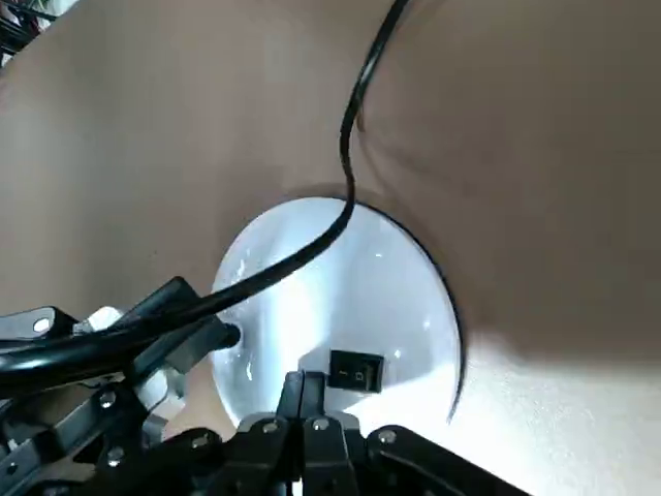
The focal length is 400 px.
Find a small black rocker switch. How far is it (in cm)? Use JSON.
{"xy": [354, 369], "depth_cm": 17.8}
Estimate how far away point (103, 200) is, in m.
0.308
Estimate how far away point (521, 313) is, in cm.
15.5
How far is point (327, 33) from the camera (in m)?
0.205
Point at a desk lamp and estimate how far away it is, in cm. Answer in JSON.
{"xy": [341, 300], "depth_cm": 18.4}
